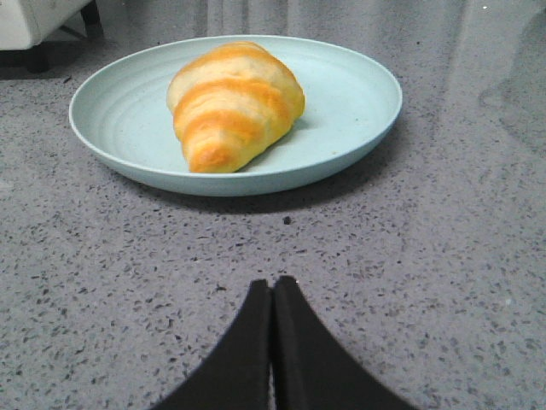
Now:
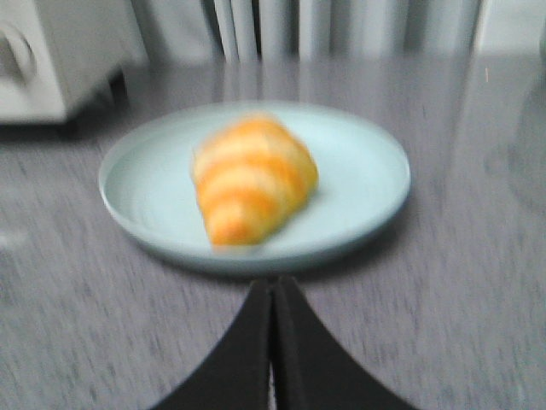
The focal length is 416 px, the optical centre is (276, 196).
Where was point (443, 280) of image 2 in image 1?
[432, 202]
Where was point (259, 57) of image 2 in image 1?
out of view
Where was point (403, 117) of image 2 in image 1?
[395, 50]
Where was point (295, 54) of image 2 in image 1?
out of view
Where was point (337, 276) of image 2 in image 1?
[322, 200]
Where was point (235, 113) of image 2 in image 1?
[216, 42]
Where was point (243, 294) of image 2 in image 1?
[224, 218]
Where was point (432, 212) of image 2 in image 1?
[424, 139]
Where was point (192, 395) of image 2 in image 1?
on the gripper
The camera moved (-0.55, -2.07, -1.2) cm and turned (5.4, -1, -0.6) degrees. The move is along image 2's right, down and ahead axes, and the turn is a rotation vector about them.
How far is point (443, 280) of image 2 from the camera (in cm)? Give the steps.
In image 1: (432, 202)
Lens distortion: small
With the camera's turn undone = (432, 202) rotated by (-5.4, 1, 0.6) degrees = (441, 243)
Shift in y = 243 - 280 = -37 px
Pixels from centre = 243 - 196 = 47 px
Depth = (focal length * move down - pixels from centre * move ahead) / shift = (416 * (-2.07) - 47 * (-1.2)) / (-37) = (-861.12 - (-56.4)) / (-37) = -804.72 / (-37) = 21.7 cm
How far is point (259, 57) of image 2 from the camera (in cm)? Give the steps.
In image 1: out of view, so can't triangulate
Depth by eye ~ 65.0 cm
